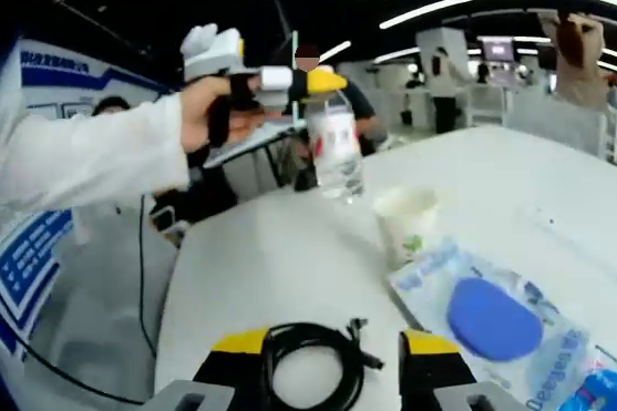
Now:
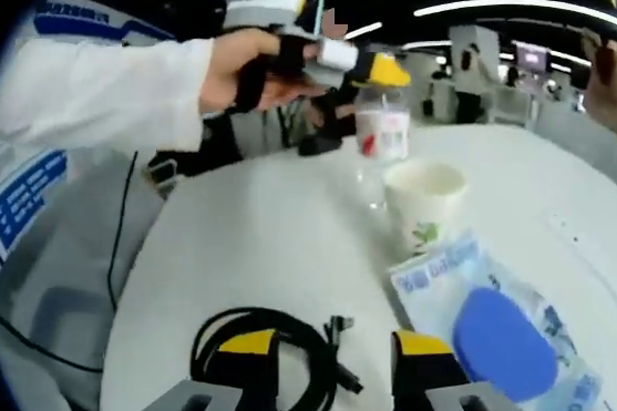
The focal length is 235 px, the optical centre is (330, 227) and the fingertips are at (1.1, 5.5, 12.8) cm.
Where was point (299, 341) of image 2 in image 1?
[328, 343]
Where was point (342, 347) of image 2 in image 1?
[362, 340]
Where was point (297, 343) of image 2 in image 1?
[327, 344]
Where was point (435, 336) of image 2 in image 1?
[440, 335]
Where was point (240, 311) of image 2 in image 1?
[281, 327]
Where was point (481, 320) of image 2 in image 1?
[470, 303]
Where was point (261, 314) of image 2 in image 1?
[299, 327]
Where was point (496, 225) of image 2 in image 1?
[476, 226]
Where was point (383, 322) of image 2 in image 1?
[391, 318]
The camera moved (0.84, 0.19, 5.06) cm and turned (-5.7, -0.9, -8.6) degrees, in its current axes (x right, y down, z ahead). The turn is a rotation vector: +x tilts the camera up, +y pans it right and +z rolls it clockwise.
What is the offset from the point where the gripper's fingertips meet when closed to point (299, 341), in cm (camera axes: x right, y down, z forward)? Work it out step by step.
Match in image 1: (328, 343)
Lens distortion: small
Without the rotation = (328, 343) rotated by (5.7, 0.9, 8.6) degrees = (317, 314)
Disparity in y = 314 - 341 = -27 px
Pixels from centre = 314 - 227 = 87 px
Depth = (focal length * move down - pixels from centre * move ahead) / disparity = (235 * 0.19 - 87 * 5.06) / (-27) = (44.65 - 440.22) / (-27) = -395.57 / (-27) = 14.7 cm
Right of the camera ≈ -2.1 cm
Down from the camera ≈ 7.9 cm
Offset = (right, down, depth) - fingertips = (-2.1, 7.9, 14.7) - (1.1, 5.5, 12.8) = (-3.2, 2.4, 1.9) cm
If I closed now, would that point be between the fingertips? no
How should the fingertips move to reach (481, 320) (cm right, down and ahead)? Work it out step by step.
Match in image 1: (470, 303)
Lens distortion: too large to triangulate
Estimated depth ≈ 14.1 cm
Right of the camera ≈ 11.5 cm
Down from the camera ≈ 7.1 cm
Offset = (right, down, depth) - fingertips = (11.5, 7.1, 14.1) - (1.1, 5.5, 12.8) = (10.4, 1.6, 1.3) cm
If I closed now, would that point be between the fingertips? no
